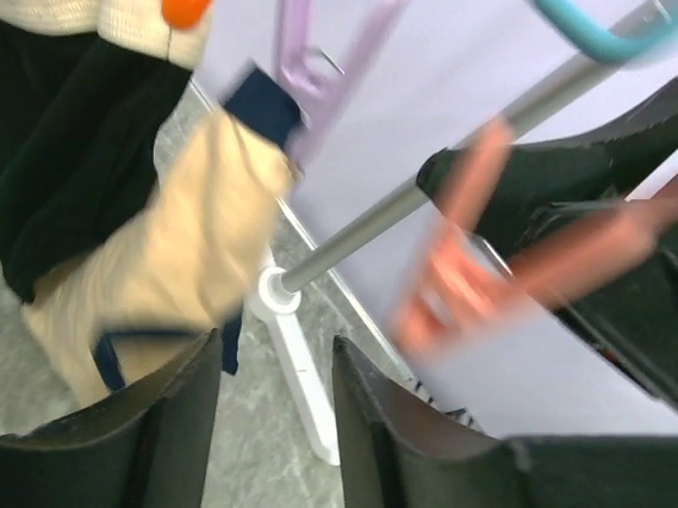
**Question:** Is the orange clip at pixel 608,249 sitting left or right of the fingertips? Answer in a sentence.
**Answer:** Relative to the end effector, the orange clip at pixel 608,249 falls on the right.

